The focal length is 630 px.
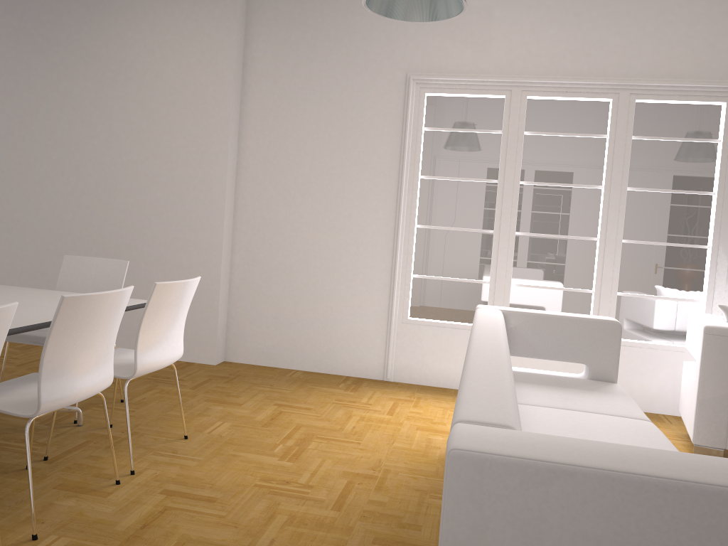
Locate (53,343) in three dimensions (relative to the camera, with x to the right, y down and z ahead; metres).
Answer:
(-1.18, 0.32, 2.40)

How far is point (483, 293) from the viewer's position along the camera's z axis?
16.7 feet

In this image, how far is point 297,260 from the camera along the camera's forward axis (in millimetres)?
5353

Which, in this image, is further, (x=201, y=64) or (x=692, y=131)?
(x=201, y=64)

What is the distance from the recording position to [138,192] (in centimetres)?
542

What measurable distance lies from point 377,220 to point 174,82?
207 cm

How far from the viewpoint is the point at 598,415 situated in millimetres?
2729

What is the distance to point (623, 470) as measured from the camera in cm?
117

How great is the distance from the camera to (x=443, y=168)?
5130mm

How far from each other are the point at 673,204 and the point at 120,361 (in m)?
4.04

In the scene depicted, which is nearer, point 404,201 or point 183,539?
point 183,539

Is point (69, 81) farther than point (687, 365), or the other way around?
point (69, 81)

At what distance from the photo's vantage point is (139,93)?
5386 mm

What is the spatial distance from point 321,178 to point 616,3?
2.64m

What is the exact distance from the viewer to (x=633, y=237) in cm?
486

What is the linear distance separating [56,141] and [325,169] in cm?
242

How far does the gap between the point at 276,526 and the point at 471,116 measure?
3.56 metres

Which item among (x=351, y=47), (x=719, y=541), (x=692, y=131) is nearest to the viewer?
(x=719, y=541)

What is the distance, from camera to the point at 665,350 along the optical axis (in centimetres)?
481

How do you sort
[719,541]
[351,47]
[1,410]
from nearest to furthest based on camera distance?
[719,541]
[1,410]
[351,47]

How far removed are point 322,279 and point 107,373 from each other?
267 cm

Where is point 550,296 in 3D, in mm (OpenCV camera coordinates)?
(1480, 294, 5000)

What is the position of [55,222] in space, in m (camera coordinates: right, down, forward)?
(-2.73, -0.33, 5.59)
